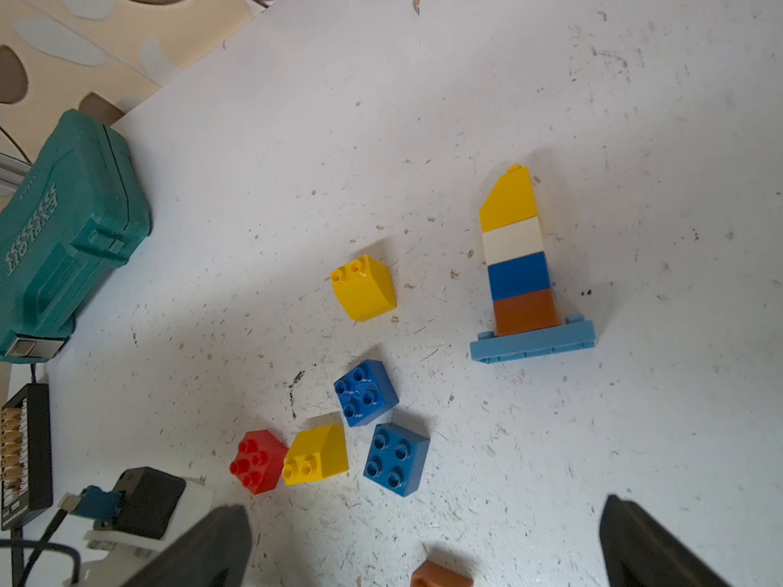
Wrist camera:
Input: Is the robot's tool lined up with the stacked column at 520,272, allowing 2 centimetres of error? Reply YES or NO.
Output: NO
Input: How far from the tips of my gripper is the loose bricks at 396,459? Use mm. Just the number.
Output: 135
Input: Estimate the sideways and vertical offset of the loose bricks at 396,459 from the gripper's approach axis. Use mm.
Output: left: 15, then down: 84
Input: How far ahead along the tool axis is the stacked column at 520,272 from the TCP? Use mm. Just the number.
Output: 129
